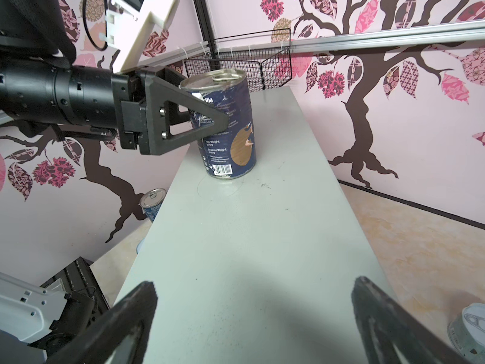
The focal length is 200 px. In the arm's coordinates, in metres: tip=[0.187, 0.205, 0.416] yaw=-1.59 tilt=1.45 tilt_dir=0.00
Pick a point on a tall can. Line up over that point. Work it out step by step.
Tall can: at (228, 149)
Where the gripper would land: (267, 341)
Error right in the picture ≈ -0.029 m
Error up in the picture ≈ 0.164 m
Picture right, in the arm's axes = (cos(yaw), sin(yaw)) = (cos(-1.59), sin(-1.59)) = (-0.019, -1.000)
Picture up, in the arm's axes = (-sin(yaw), cos(yaw)) = (1.000, -0.019)
Move = error right · picture right + error up · picture up = -0.029 · (-0.019, -1.000) + 0.164 · (1.000, -0.019) = (0.165, 0.026) m
Target = tip + move = (0.187, 0.205) + (0.165, 0.026) = (0.352, 0.231) m
Length of the move = √(0.165² + 0.026²) = 0.167 m
Lined up before the move (within 0.02 m)? 0.167 ≥ 0.02, so no
